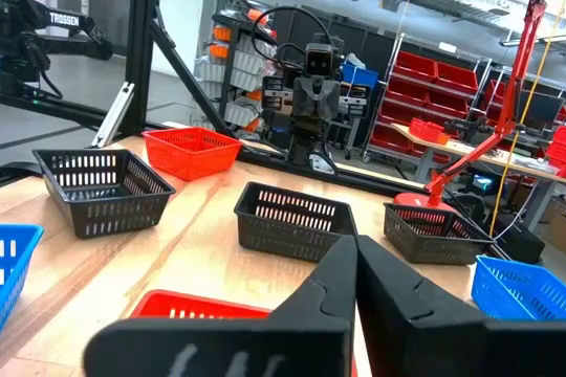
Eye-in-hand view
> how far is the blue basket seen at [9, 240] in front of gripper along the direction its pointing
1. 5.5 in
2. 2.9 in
1
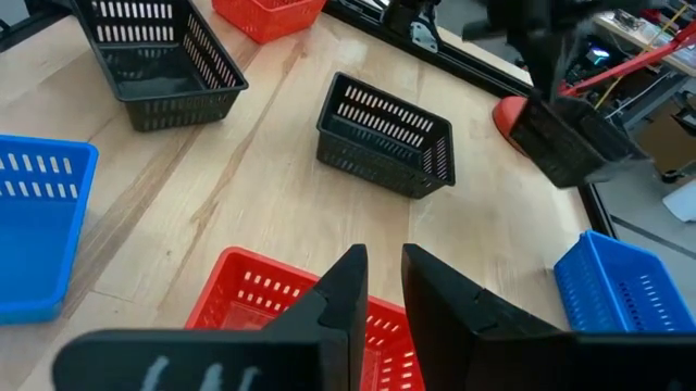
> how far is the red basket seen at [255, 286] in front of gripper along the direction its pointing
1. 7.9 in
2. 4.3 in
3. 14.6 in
2
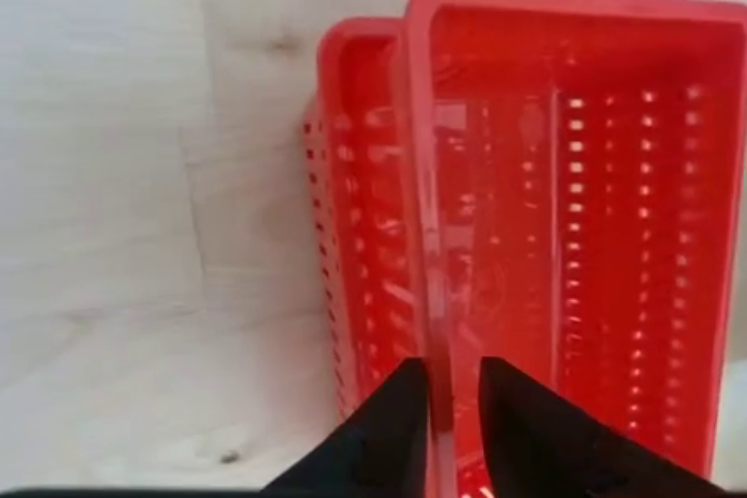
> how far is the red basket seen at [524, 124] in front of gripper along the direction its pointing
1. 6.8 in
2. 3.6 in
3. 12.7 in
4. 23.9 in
2
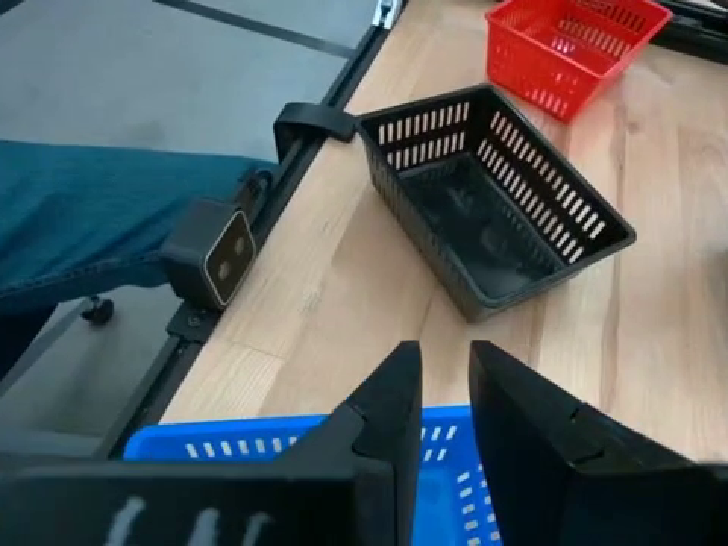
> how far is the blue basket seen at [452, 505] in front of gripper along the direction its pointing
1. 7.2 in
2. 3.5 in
2
